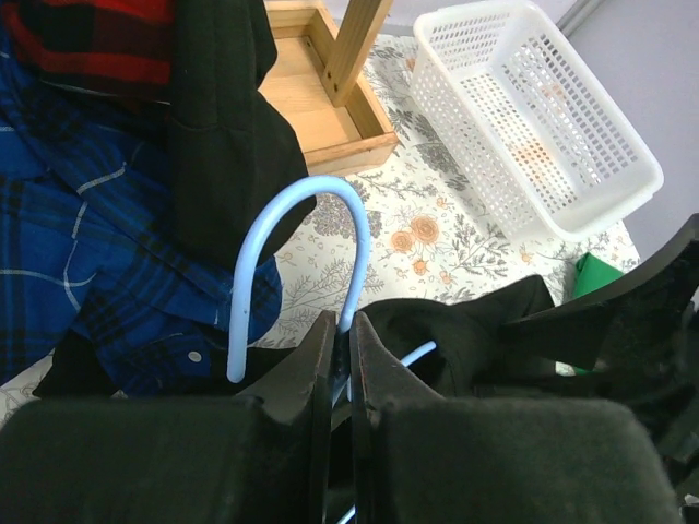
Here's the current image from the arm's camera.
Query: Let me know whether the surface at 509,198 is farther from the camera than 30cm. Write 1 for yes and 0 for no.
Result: 1
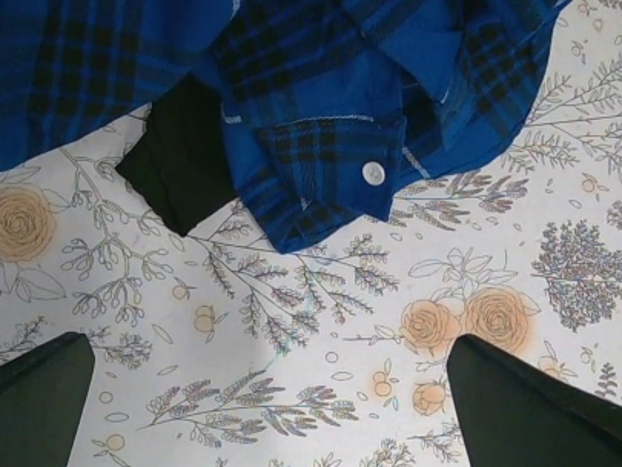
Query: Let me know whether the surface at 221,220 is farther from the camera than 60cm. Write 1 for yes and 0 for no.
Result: 0
